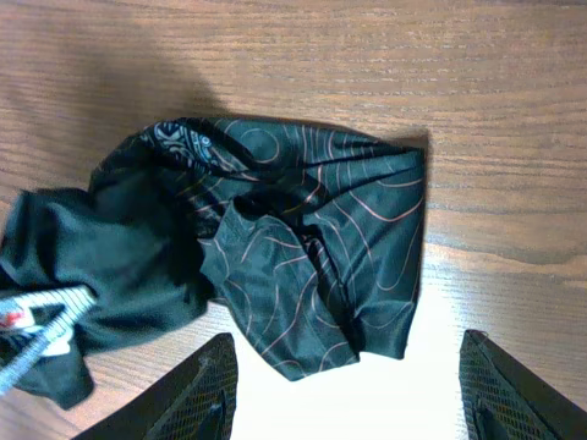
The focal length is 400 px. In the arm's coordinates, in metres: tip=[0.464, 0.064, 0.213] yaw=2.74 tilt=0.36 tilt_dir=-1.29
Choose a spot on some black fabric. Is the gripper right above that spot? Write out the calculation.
Black fabric: pixel (256, 214)
Spot straight below the gripper: (413, 223)
Offset right in the image ≈ -0.123 m
Offset up in the image ≈ 0.003 m
Image right, in the arm's axes = (cos(yaw), sin(yaw)) = (cos(2.74), sin(2.74)) = (-0.920, 0.391)
Image up, in the arm's axes = (-sin(yaw), cos(yaw)) = (-0.391, -0.920)
Move = offset right × image right + offset up × image up = -0.123 × (-0.920, 0.391) + 0.003 × (-0.391, -0.920) = (0.112, -0.051) m
New position = tip + move = (0.464, 0.064) + (0.112, -0.051) = (0.576, 0.013) m
Distance to move = √(0.112² + (-0.051)²) = 0.123 m
Lined up (within 0.02 m)? 0.123 ≥ 0.02, so no
